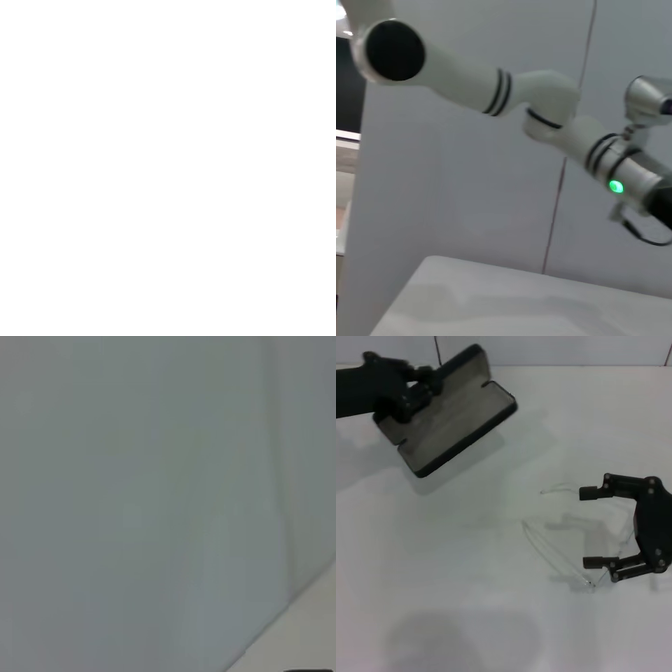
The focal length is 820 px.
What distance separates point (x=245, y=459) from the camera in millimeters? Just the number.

512

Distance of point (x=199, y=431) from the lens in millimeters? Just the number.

469

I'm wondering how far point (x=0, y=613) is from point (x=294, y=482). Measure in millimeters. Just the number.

267

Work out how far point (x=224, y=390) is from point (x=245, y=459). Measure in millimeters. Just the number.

50

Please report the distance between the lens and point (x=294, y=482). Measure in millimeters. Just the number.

566

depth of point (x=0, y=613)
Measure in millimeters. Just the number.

362

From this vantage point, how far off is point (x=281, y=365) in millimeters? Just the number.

532

